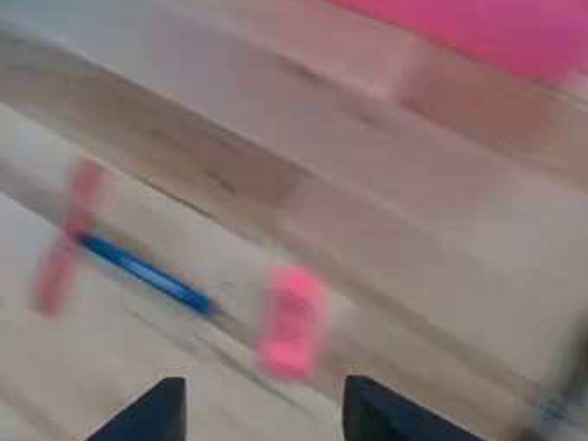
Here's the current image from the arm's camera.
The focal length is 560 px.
my fingertips and the pink eraser: how far apart? Use a full sentence. Answer: Right now, the pink eraser is 0.160 meters from the gripper tips.
The blue pen sits on which side of the fingers, left or right? Use a full sentence. Answer: With the gripper as reference, the blue pen sits to the left.
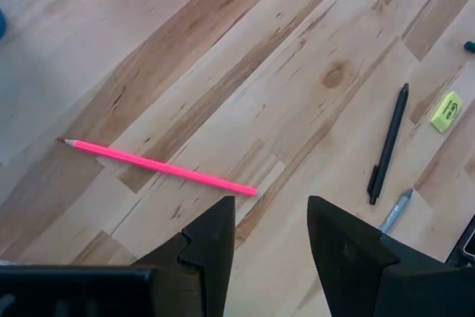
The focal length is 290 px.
my fingertips and the pink pencil located at [157, 165]: how far apart? Use a full sentence. Answer: Right now, the pink pencil located at [157, 165] is 0.170 meters from the gripper tips.
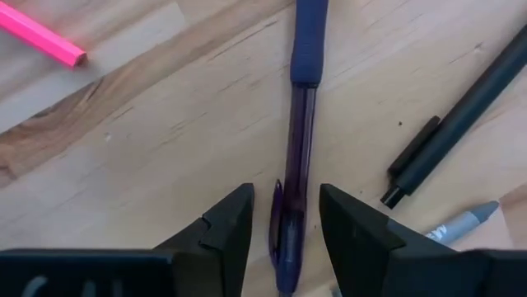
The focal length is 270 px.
my fingertips and the grey crayon located at [465, 223]: how far apart? Use a full sentence. Answer: Right now, the grey crayon located at [465, 223] is 0.075 meters from the gripper tips.
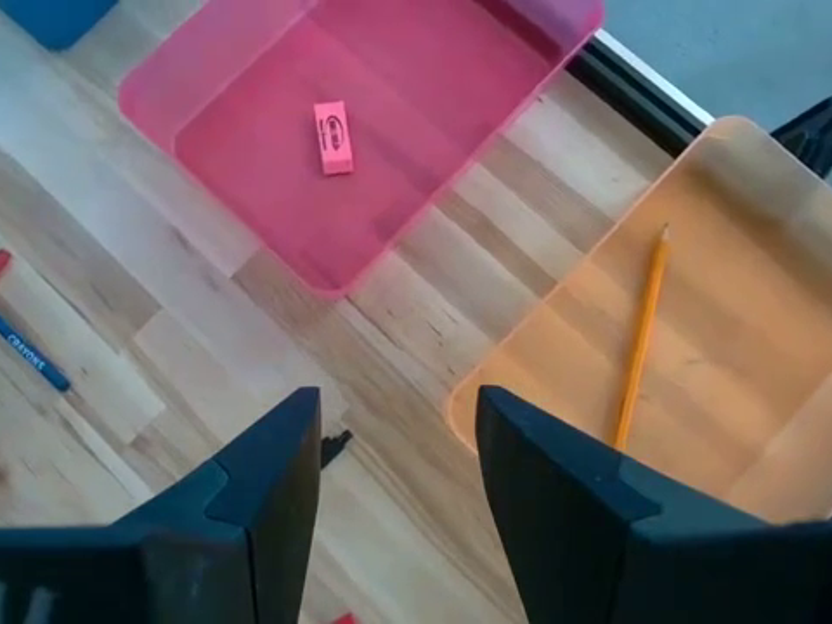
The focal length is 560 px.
my fingertips and the orange pencil located at [642, 338]: how far apart? Use a full sentence. Answer: Right now, the orange pencil located at [642, 338] is 0.315 meters from the gripper tips.
